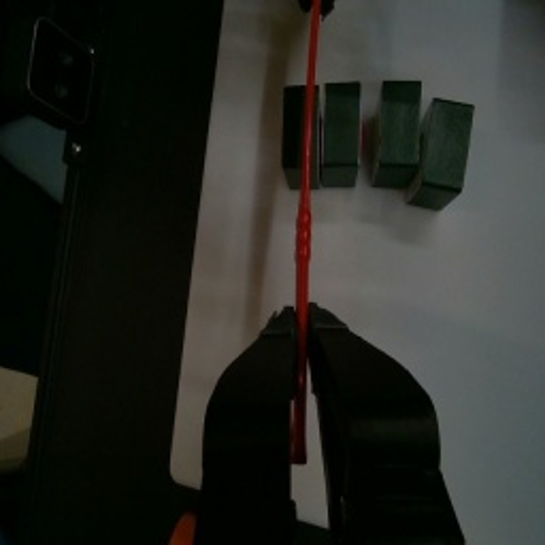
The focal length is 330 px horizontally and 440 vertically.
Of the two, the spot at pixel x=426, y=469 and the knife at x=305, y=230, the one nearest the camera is the spot at pixel x=426, y=469.
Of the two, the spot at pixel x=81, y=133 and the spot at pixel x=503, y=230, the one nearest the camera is the spot at pixel x=503, y=230.
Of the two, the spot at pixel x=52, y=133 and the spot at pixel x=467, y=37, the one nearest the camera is the spot at pixel x=467, y=37.
